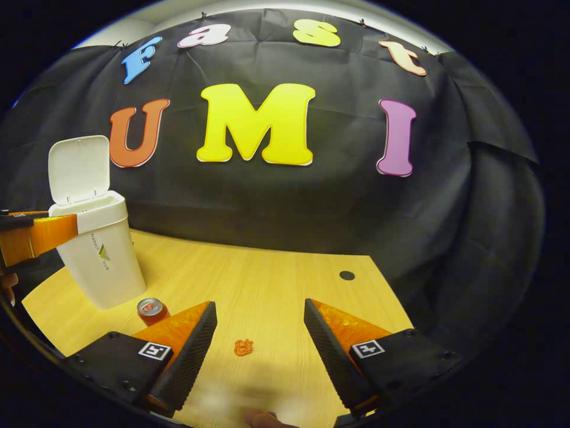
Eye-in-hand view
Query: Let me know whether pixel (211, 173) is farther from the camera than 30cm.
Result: Yes.
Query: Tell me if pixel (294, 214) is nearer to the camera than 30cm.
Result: No.
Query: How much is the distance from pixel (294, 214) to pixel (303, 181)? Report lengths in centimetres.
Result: 13.1cm.
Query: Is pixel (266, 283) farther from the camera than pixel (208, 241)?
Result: No.
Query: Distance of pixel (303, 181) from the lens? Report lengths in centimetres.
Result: 57.2cm.
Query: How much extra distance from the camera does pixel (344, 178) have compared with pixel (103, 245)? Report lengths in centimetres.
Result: 30.6cm.
